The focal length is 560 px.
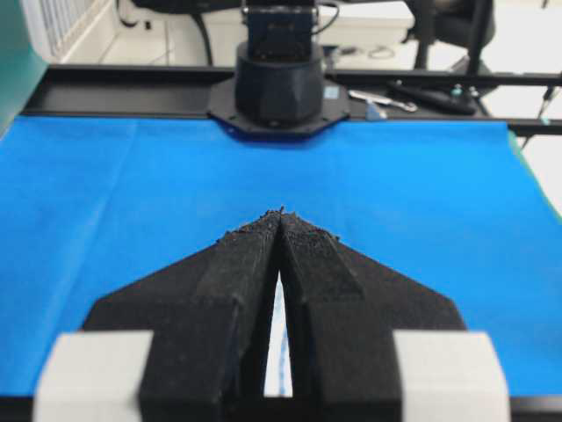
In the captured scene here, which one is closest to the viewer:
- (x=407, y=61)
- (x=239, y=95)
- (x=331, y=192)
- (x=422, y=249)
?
(x=422, y=249)

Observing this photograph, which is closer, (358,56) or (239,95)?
(239,95)

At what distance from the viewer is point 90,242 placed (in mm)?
567

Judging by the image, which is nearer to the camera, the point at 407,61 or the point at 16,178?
the point at 16,178

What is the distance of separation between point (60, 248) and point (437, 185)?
1.402ft

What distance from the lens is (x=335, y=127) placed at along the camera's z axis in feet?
2.549

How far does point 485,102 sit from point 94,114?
0.596 metres

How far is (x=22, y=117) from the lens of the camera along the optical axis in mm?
794

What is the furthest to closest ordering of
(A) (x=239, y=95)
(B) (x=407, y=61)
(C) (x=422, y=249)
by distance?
(B) (x=407, y=61), (A) (x=239, y=95), (C) (x=422, y=249)

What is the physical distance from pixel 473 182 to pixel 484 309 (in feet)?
1.990

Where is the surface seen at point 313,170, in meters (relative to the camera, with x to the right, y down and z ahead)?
(0.053, -0.045, 0.688)

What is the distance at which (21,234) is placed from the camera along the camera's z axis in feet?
1.903

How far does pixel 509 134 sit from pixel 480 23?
0.750 ft

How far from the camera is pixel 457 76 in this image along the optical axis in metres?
0.919

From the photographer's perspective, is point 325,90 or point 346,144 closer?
point 346,144

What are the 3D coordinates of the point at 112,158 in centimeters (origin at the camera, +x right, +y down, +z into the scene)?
(-20.0, -6.1, 70.5)

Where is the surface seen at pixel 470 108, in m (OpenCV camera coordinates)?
(0.298, -0.147, 0.834)

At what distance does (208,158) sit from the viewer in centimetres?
70.7

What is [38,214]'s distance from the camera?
0.609 m

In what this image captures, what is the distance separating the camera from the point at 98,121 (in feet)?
2.570

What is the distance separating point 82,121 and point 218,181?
250 millimetres

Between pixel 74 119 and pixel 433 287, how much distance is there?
2.459 feet

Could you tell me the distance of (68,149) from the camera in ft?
2.371
